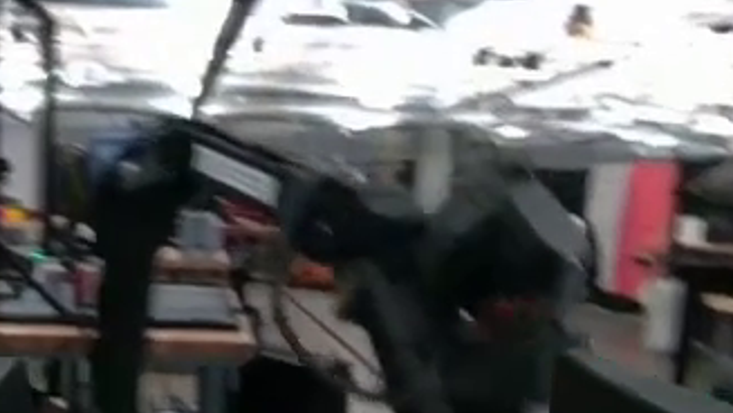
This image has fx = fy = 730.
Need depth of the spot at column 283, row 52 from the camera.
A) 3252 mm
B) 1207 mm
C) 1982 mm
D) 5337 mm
D
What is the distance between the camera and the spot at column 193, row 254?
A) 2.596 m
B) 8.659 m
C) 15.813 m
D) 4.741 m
A
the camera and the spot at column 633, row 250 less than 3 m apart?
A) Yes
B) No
B
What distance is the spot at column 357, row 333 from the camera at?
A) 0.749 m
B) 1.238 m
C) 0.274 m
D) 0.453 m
D
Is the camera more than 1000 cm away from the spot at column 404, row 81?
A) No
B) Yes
A
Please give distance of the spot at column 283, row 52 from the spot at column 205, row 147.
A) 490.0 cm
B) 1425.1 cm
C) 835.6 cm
A
